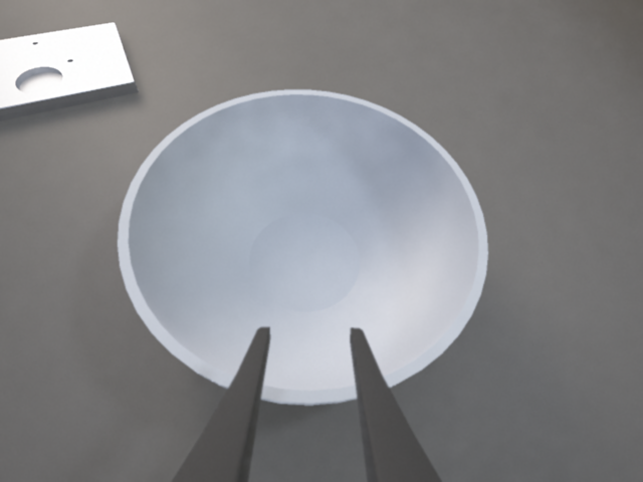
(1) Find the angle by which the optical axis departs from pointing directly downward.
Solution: 30 degrees
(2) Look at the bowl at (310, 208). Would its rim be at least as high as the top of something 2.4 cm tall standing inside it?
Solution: Yes
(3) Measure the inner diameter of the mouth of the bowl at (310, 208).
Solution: 14.7 cm
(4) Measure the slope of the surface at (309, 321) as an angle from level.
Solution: 23 degrees
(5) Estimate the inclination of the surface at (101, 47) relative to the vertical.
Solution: 90 degrees
